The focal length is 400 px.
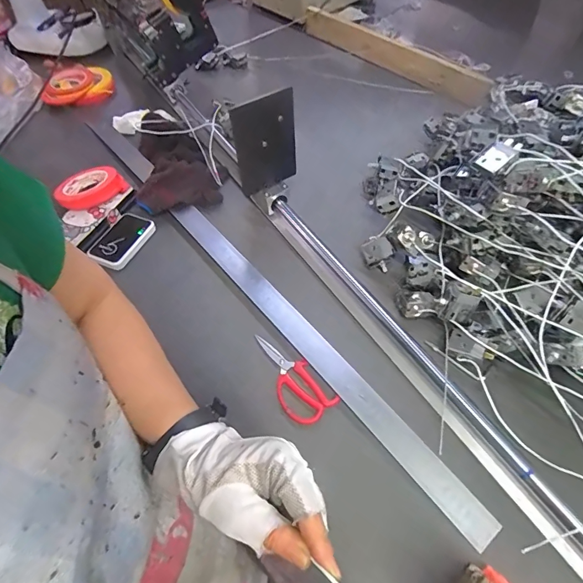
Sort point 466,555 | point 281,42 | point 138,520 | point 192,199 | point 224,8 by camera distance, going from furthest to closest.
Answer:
point 224,8 > point 281,42 > point 192,199 > point 466,555 > point 138,520

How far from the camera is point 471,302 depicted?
1.641 feet

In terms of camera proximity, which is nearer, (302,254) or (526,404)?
(526,404)

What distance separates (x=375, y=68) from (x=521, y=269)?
0.721 meters

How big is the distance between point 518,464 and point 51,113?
110.4cm

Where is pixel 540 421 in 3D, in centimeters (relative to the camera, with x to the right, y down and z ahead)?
(29.6, 15.4, 48.0)

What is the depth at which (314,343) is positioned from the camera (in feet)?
1.758

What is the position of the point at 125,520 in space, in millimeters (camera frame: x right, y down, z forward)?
(-118, 162, 285)

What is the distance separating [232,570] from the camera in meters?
0.415

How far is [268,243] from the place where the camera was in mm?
661

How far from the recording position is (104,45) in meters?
1.055

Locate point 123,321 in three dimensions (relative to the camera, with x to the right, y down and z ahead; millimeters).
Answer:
(-145, 26, 348)

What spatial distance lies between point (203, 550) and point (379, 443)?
0.213 meters

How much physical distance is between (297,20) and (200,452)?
1203 millimetres

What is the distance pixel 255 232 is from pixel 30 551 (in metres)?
0.532

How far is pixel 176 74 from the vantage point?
877 mm

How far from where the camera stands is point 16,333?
0.696ft

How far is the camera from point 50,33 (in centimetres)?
105.9

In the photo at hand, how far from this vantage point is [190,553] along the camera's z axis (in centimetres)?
35.9

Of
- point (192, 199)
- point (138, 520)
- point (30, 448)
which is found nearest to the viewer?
point (30, 448)

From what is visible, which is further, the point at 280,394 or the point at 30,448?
the point at 280,394

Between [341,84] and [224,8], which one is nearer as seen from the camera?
[341,84]

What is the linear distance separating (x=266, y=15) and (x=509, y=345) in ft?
4.019
